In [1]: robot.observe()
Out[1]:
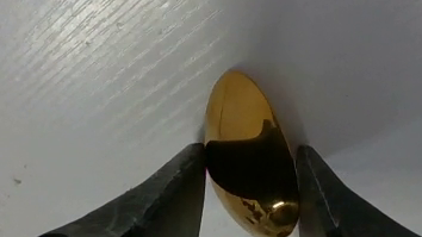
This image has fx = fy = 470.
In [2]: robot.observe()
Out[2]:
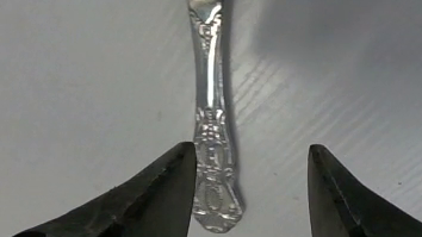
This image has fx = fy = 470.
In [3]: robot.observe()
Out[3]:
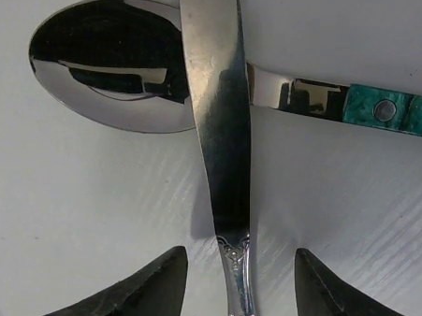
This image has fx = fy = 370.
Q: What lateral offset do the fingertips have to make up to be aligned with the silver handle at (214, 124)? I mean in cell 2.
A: Left by 0.017 m
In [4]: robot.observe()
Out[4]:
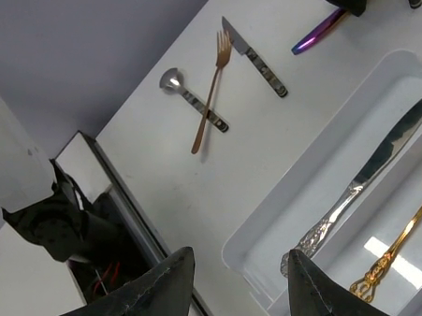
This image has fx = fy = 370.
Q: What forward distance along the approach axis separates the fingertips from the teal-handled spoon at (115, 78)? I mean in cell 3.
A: 0.022 m
